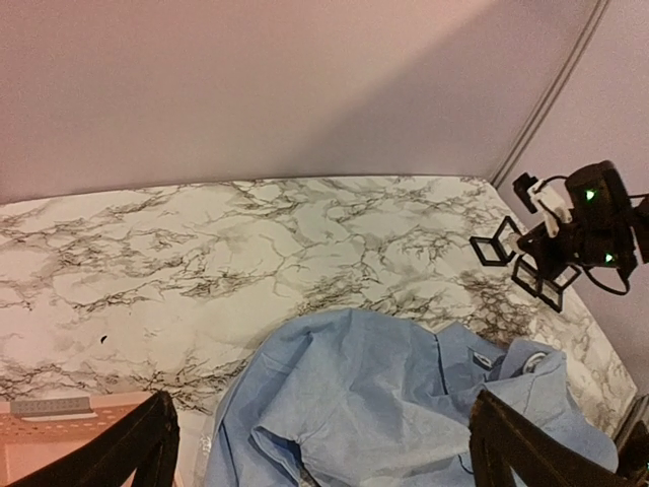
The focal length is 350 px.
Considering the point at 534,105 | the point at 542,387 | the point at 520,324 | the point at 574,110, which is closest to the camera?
the point at 542,387

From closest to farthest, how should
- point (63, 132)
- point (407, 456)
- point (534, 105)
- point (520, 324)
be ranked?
point (407, 456)
point (63, 132)
point (520, 324)
point (534, 105)

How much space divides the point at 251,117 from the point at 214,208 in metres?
0.154

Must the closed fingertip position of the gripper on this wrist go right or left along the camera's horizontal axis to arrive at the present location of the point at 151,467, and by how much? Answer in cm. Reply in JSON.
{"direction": "left", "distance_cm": 4.9}

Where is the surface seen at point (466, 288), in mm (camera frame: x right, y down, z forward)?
(253, 86, 564)

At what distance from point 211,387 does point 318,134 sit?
43.7 centimetres

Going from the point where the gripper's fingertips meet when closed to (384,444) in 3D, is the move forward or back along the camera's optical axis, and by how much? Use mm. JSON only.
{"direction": "forward", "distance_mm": 199}

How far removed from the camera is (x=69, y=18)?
281 millimetres

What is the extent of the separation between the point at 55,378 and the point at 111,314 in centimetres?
10.7

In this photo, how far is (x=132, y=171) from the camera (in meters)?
0.488

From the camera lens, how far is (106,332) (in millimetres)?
341

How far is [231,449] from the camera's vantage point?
10.84 inches

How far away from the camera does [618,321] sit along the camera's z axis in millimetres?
596

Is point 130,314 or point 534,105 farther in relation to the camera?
point 534,105

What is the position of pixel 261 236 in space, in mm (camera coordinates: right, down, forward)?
(-90, -4, 512)

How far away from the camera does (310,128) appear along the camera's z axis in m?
0.571

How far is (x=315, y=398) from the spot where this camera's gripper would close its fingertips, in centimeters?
26.8

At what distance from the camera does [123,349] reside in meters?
0.335

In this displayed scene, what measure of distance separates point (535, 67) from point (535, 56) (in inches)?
1.33

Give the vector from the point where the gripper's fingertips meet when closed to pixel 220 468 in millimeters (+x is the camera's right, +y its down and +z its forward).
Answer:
(-92, 155, 165)

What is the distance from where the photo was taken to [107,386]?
0.301 metres

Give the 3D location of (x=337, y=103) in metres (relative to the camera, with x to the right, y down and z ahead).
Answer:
(0.026, -0.227, 0.551)

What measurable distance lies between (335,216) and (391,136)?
21.1 cm

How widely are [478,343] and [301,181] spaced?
1.360 ft

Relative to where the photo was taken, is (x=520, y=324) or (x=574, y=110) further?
(x=574, y=110)

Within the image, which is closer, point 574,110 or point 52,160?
point 52,160

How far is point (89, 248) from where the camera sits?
0.406 metres
